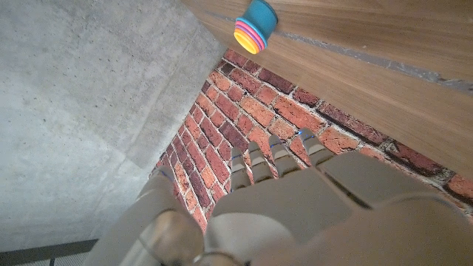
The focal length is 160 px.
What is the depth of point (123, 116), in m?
0.850
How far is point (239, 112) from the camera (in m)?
0.726
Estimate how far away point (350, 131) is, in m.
0.447
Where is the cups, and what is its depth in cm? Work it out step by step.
Pixel: (254, 27)
Edge pixels: (243, 14), (268, 37)
Apparent span = sqrt((268 - 243)^2 + (37 - 14)^2) = 34 px
Actual span: about 5.9 cm
Distance = focal length * actual span / apparent span = 160 * 5.9 / 34 = 27.8 cm
